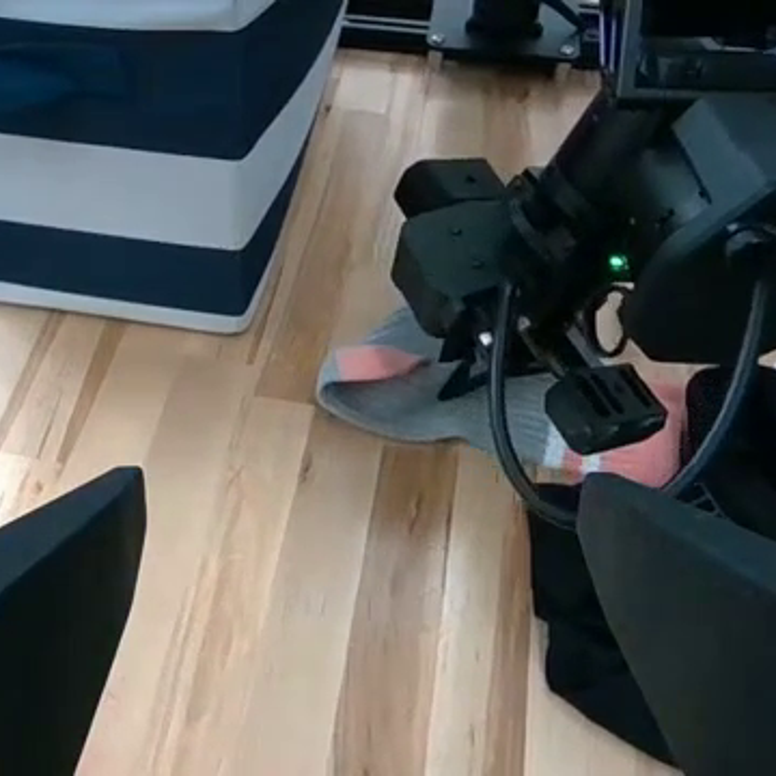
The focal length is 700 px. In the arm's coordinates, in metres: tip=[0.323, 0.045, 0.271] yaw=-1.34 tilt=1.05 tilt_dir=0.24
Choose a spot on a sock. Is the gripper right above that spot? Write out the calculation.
Sock: pixel (395, 389)
Going straight down, the gripper lands: below the image
Gap right in the image: about 0.043 m
Gap up in the image: about 0.230 m
Image right, in the arm's axes = (cos(yaw), sin(yaw)) = (cos(-1.34), sin(-1.34)) = (0.229, -0.973)
Image up, in the arm's axes = (-sin(yaw), cos(yaw)) = (0.973, 0.229)
Move = gap right * image right + gap up * image up = 0.043 * (0.229, -0.973) + 0.230 * (0.973, 0.229) = (0.234, 0.011) m
Goal = tip + move = (0.323, 0.045) + (0.234, 0.011) = (0.557, 0.056) m
Distance to move = sqrt(0.234^2 + 0.011^2) = 0.234 m
Lined up (within 0.02 m)? 0.234 >= 0.02, so no
